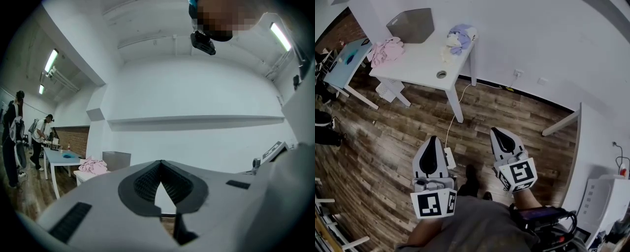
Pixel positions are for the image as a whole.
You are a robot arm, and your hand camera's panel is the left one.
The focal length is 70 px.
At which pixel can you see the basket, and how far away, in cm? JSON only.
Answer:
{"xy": [116, 160], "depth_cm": 75.7}

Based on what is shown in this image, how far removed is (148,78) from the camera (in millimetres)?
1142

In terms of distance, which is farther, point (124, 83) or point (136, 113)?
point (124, 83)

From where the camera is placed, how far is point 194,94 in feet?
3.021

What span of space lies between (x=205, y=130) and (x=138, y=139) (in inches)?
37.83

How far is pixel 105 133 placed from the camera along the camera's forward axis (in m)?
1.008

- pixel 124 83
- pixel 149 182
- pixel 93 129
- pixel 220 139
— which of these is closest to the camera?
pixel 149 182

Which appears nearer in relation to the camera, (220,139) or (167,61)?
(220,139)

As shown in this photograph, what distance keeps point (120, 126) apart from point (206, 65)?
1.972 meters

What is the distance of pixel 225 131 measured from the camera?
0.866 metres

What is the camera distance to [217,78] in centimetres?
94.4

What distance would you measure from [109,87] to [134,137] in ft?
3.190

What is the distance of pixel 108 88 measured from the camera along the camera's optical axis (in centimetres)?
107.2

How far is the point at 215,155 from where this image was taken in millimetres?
809

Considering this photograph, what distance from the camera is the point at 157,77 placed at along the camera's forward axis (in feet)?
3.667

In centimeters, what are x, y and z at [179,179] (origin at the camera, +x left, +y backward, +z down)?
(-2.3, -6.7, 5.9)

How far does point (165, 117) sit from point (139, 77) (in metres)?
0.923

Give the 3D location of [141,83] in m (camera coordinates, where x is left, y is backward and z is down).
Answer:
(0.287, -1.138, -0.698)
